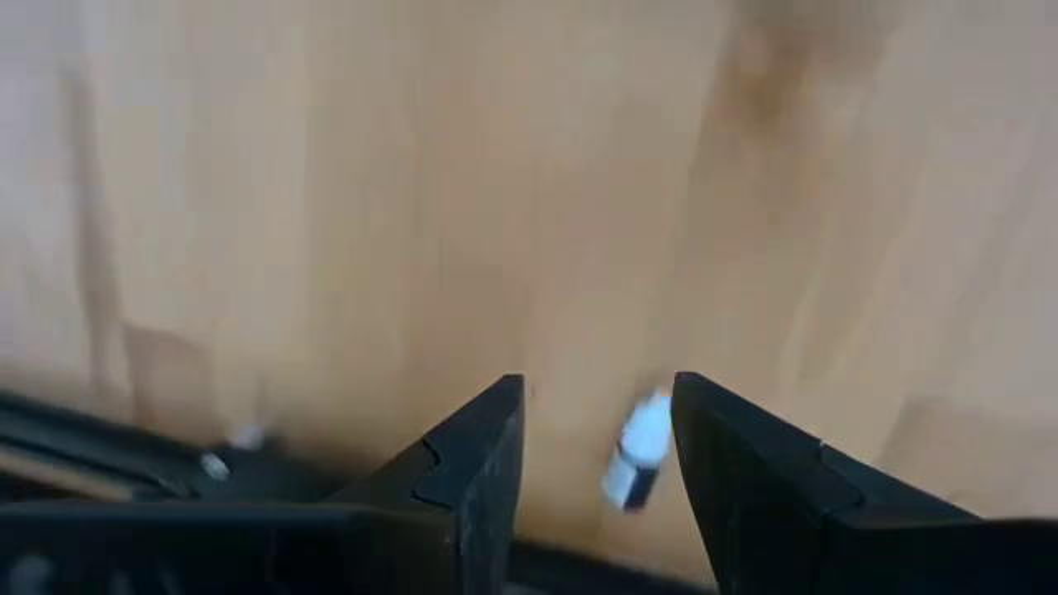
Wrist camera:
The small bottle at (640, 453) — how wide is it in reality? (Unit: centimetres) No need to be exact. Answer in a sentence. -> For the small bottle at (640, 453), the width is 2 cm.
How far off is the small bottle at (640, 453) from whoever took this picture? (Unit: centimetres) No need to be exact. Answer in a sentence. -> From where the picture was taken, the small bottle at (640, 453) is about 22 cm away.
